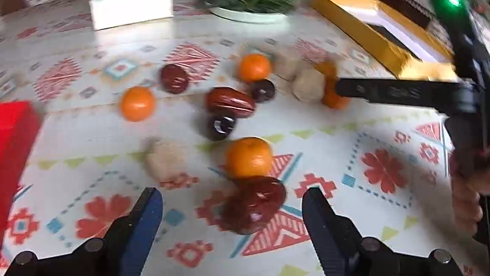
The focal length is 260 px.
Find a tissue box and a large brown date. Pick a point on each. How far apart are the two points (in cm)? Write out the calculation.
Tissue box: at (128, 6), depth ≈ 37.0 cm
Large brown date: at (230, 100), depth ≈ 23.2 cm
Offset in the image plane ≈ 23.7 cm
Depth offset = 37.0 - 23.2 = 13.8 cm
Total distance = √(offset in the image plane² + depth offset²) = √(23.7² + 13.8²) = 27.4 cm
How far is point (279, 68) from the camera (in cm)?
30.1
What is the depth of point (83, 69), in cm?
29.5
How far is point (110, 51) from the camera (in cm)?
33.1
